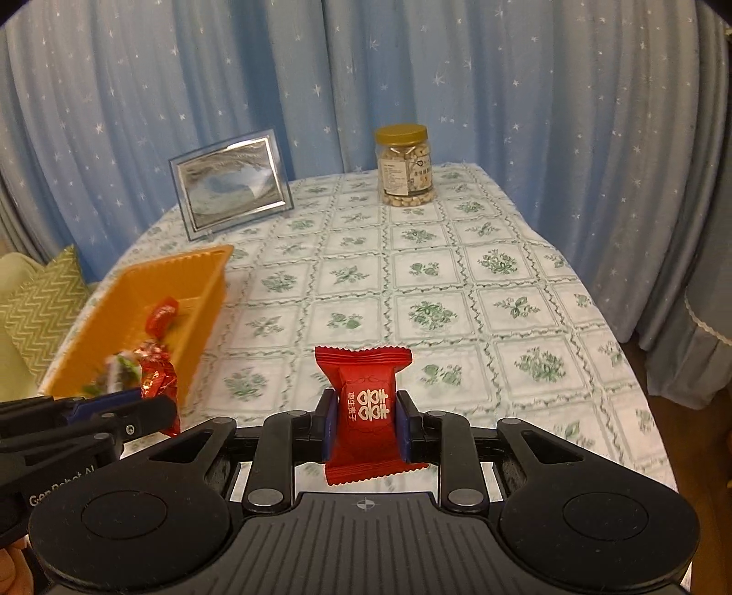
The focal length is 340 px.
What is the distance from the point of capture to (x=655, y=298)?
98.5cm

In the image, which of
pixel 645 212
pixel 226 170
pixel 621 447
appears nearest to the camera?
pixel 621 447

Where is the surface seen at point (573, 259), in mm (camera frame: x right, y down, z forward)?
(639, -178, 902)

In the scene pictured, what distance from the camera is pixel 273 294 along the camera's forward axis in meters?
0.44

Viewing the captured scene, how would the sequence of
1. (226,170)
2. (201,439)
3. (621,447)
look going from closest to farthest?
1. (201,439)
2. (621,447)
3. (226,170)

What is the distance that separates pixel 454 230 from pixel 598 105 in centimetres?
62.8

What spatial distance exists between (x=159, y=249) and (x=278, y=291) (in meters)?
0.36

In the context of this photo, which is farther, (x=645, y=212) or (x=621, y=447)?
(x=645, y=212)

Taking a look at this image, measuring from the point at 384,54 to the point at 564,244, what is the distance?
723 mm

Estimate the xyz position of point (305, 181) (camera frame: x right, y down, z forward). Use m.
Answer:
(-0.146, -0.330, 0.776)

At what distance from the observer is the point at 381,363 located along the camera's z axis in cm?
14.2

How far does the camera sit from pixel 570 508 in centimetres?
4.8

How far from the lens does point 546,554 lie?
0.126 feet

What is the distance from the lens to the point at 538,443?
77mm

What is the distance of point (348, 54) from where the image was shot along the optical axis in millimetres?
600

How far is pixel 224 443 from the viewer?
7.7cm

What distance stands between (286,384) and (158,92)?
2.831 feet

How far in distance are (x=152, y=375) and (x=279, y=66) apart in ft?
2.42

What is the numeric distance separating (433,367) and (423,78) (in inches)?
27.21

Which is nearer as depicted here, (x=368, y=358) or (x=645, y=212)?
(x=368, y=358)

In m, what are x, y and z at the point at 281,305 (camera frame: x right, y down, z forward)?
(-0.106, -0.014, 0.423)

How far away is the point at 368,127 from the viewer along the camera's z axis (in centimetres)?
74.9
